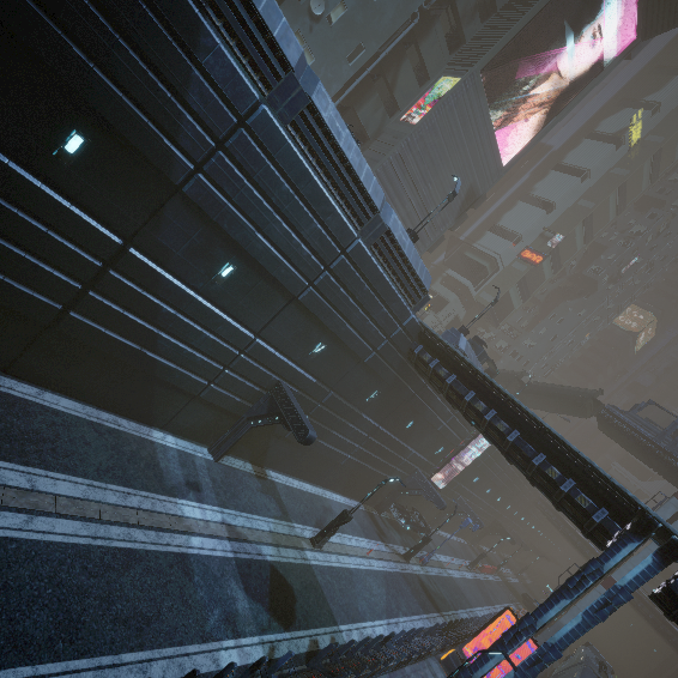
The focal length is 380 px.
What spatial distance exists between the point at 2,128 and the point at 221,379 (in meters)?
10.2

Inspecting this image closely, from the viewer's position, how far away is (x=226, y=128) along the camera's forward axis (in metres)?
11.6

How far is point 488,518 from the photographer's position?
164 ft

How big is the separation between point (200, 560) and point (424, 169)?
28173mm

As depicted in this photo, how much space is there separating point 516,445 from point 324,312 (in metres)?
10.1

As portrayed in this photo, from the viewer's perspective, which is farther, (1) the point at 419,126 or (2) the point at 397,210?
(2) the point at 397,210

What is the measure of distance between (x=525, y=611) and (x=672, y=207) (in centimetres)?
6615

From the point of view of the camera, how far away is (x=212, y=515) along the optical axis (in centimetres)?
1500

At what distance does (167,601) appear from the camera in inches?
419

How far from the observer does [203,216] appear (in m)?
12.8

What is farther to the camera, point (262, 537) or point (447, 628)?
point (447, 628)

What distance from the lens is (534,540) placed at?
7762 cm

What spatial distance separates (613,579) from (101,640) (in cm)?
3589

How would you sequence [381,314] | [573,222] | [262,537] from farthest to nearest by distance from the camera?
[573,222], [381,314], [262,537]

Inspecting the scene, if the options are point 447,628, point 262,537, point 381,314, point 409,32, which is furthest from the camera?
point 409,32

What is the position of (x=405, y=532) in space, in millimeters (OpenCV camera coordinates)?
(5843, 16996, 32843)

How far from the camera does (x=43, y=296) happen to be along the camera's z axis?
38.5 ft

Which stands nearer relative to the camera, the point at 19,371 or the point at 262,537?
the point at 19,371

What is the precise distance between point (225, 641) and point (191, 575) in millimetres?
2178

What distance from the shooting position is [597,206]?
51.8m

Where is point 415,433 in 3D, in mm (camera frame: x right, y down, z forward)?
(5616, 6974, 27909)

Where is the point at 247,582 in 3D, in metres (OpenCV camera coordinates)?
(-3.33, 8.91, 13.62)

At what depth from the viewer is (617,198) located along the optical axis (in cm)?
5354
